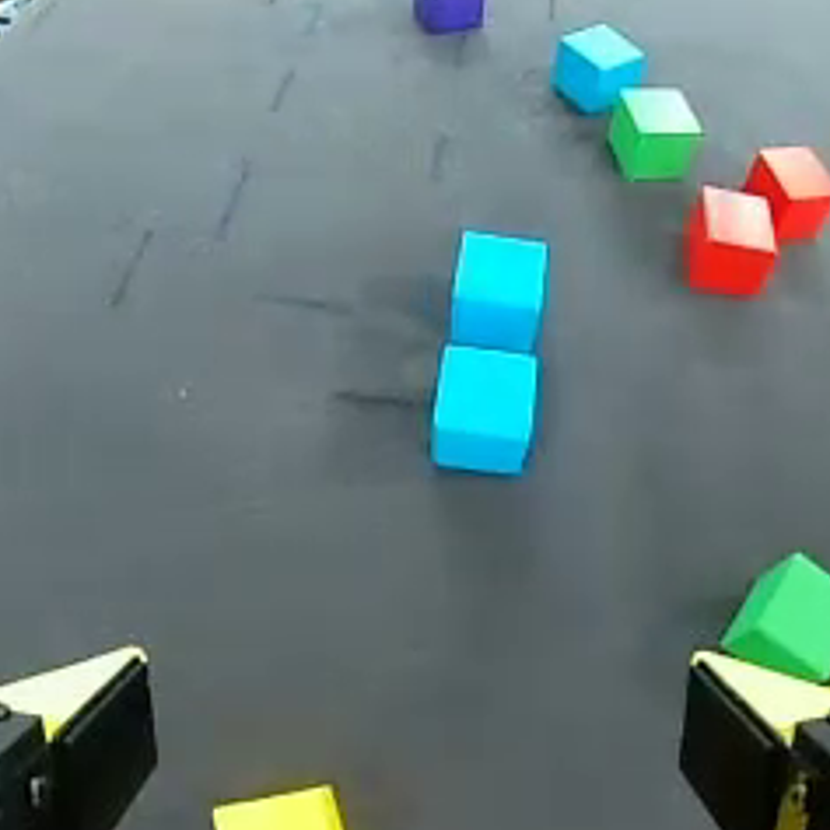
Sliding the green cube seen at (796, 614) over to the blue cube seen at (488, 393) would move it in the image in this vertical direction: up.
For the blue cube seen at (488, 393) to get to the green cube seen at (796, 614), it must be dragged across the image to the right.
